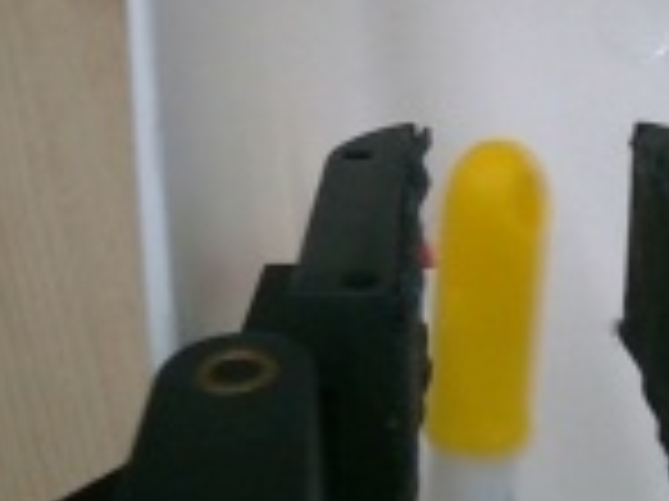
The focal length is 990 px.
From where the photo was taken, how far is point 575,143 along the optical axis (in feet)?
0.75

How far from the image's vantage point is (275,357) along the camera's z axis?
7.2 cm

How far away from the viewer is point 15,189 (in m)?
0.24

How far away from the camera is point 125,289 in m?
0.23

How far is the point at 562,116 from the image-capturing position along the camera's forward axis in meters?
0.23

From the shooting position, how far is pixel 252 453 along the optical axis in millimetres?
63

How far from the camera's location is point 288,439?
2.52 inches

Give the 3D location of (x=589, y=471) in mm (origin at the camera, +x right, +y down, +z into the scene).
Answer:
(56, 47, 216)

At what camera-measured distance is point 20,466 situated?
0.23 metres

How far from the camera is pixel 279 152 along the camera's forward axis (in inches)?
7.95

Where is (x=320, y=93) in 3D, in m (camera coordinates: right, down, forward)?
(-0.003, -0.036, 0.225)

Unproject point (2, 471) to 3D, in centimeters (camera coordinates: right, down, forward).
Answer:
(-7.0, 4.6, 22.7)
